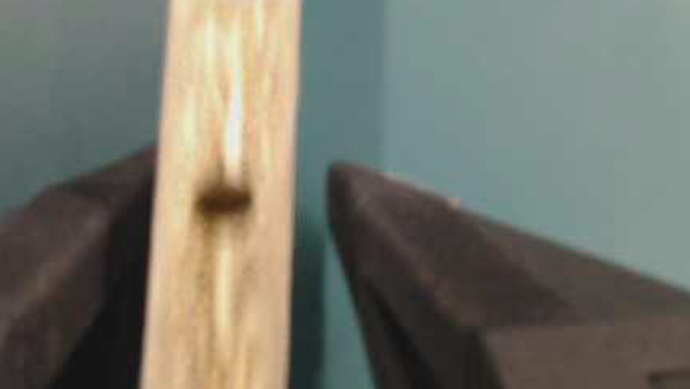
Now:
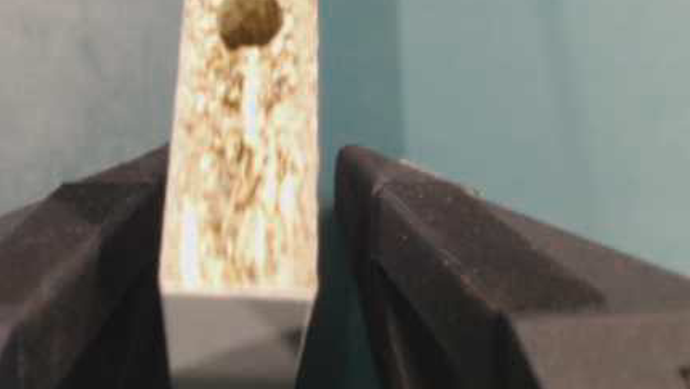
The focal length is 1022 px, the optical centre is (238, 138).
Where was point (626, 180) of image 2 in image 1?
[595, 204]
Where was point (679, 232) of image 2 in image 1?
[637, 254]
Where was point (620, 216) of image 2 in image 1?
[586, 239]
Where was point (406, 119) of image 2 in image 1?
[399, 143]
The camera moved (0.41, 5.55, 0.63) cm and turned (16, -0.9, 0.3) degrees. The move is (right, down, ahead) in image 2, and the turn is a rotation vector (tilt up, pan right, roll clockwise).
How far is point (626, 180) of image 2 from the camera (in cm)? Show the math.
In image 1: (595, 204)
Lens distortion: small
Corrected for the turn = (595, 204) rotated by (-16, 0.9, -0.3) degrees = (636, 503)
Parallax in y = 503 - 180 = 323 px
Pixels from centre = 503 - 138 = 365 px
Depth = (focal length * move down - pixels from centre * move ahead) / parallax = (1022 * 5.55 - 365 * 0.63) / 323 = (5672.1 - 229.95) / 323 = 5442.15 / 323 = 16.8 cm
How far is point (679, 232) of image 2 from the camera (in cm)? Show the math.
In image 1: (637, 254)
Lens distortion: small
Corrected for the turn = (637, 254) rotated by (-16, 0.9, -0.3) degrees = (688, 560)
Parallax in y = 560 - 232 = 328 px
Pixels from centre = 560 - 138 = 422 px
Depth = (focal length * move down - pixels from centre * move ahead) / parallax = (1022 * 5.55 - 422 * 0.63) / 328 = (5672.1 - 265.86) / 328 = 5406.24 / 328 = 16.5 cm
